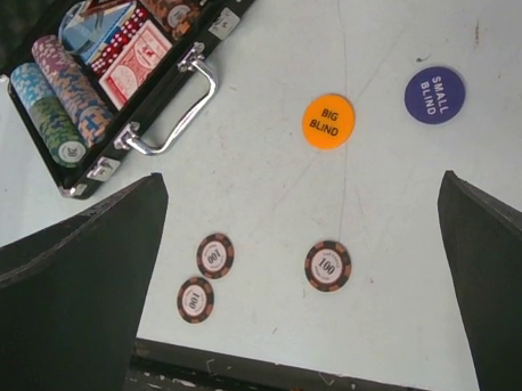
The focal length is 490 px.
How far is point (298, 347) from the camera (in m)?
0.39
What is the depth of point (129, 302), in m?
0.12
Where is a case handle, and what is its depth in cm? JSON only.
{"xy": [128, 140], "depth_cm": 49.5}
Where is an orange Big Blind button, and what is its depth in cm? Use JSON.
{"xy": [329, 114], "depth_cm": 43.2}
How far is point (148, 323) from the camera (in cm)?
46.3
